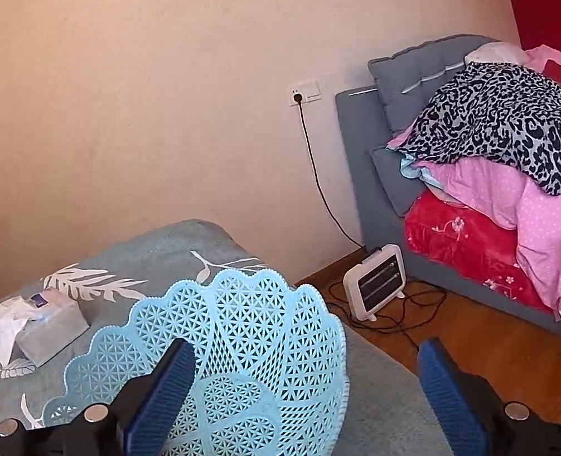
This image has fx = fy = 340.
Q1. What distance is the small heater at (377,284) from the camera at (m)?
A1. 1.37

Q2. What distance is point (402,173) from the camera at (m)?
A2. 1.42

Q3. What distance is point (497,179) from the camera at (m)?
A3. 0.99

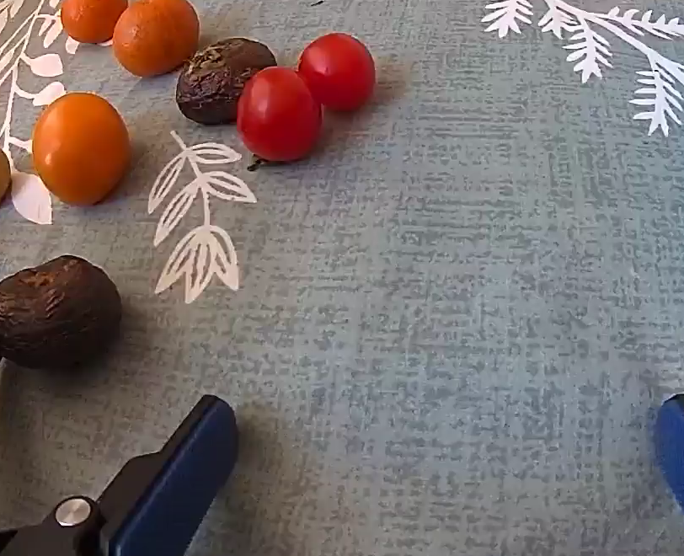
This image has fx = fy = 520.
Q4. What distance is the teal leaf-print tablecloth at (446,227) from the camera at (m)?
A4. 0.14

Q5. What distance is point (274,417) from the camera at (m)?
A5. 0.12

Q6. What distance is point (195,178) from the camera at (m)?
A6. 0.17

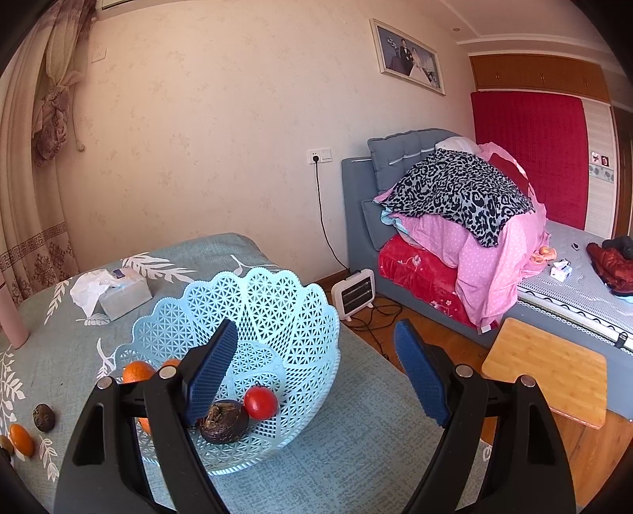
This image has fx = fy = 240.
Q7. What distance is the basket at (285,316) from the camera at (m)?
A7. 0.24

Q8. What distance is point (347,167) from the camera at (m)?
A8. 1.53

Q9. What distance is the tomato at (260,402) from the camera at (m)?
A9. 0.15

